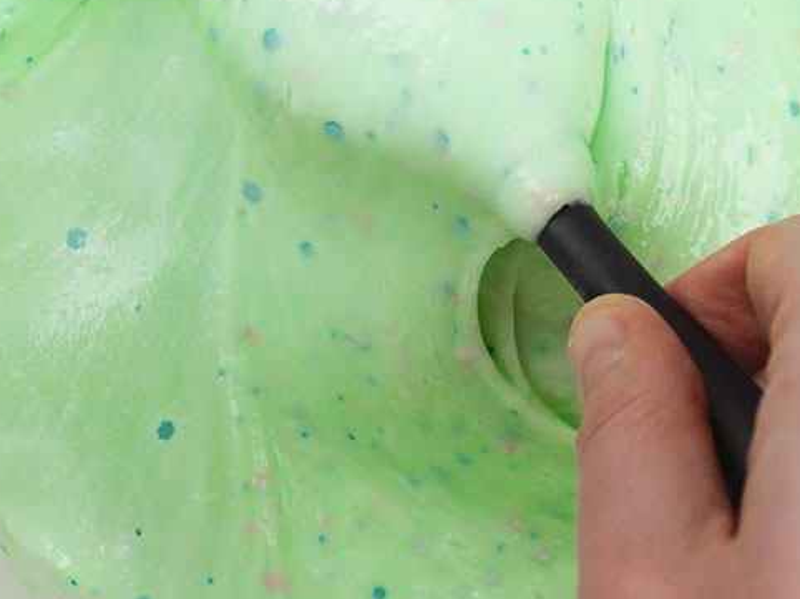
Find the depth of the green slime.
=> ~31.5 centimeters.
